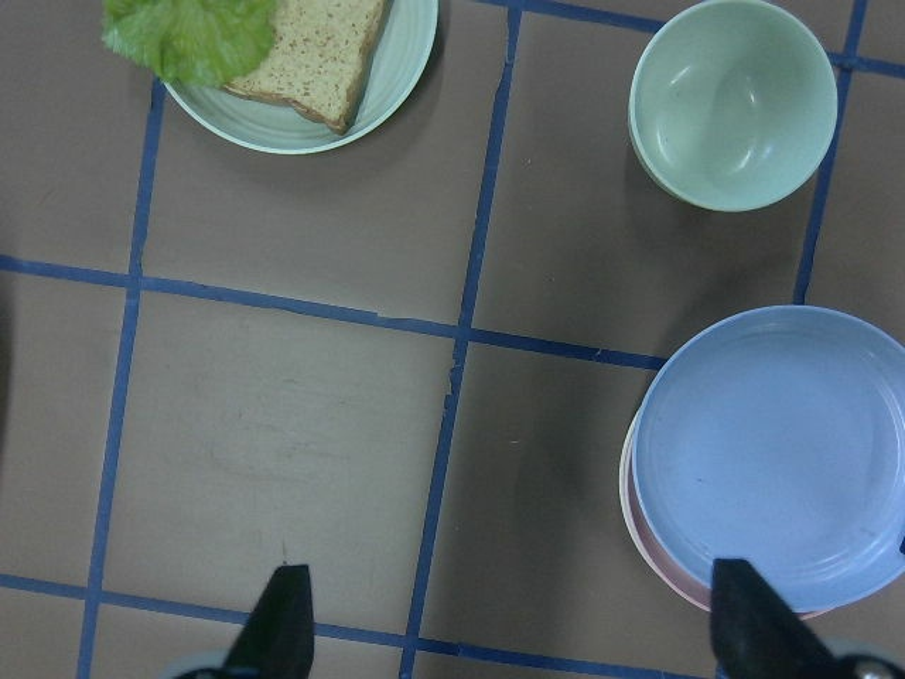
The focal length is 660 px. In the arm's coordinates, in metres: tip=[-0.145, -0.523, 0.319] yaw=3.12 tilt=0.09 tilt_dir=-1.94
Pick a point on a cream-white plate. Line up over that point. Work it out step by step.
Cream-white plate: at (269, 128)
Spot straight below the gripper: (463, 406)
Error right in the picture ≈ -0.133 m
Error up in the picture ≈ 0.203 m
Picture right, in the arm's axes = (cos(yaw), sin(yaw)) = (cos(3.12), sin(3.12)) = (-1.000, 0.022)
Picture up, in the arm's axes = (-sin(yaw), cos(yaw)) = (-0.022, -1.000)
Move = error right × picture right + error up × picture up = -0.133 × (-1.000, 0.022) + 0.203 × (-0.022, -1.000) = (0.129, -0.206) m
New position = tip + move = (-0.145, -0.523) + (0.129, -0.206) = (-0.016, -0.729) m
Length of the move = √(0.129² + (-0.206)²) = 0.243 m
Already lined up (within 0.02 m)? 0.243 ≥ 0.02, so no
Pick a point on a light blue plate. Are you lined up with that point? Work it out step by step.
Light blue plate: at (771, 437)
Spot straight below the gripper: (463, 406)
Error right in the picture ≈ 0.229 m
Error up in the picture ≈ -0.027 m
Picture right, in the arm's axes = (cos(yaw), sin(yaw)) = (cos(3.12), sin(3.12)) = (-1.000, 0.022)
Picture up, in the arm's axes = (-sin(yaw), cos(yaw)) = (-0.022, -1.000)
Move = error right × picture right + error up × picture up = 0.229 × (-1.000, 0.022) + (-0.027) × (-0.022, -1.000) = (-0.228, 0.032) m
New position = tip + move = (-0.145, -0.523) + (-0.228, 0.032) = (-0.373, -0.491) m
Length of the move = √((-0.228)² + 0.032²) = 0.230 m
Lined up (within 0.02 m)? 0.230 ≥ 0.02, so no
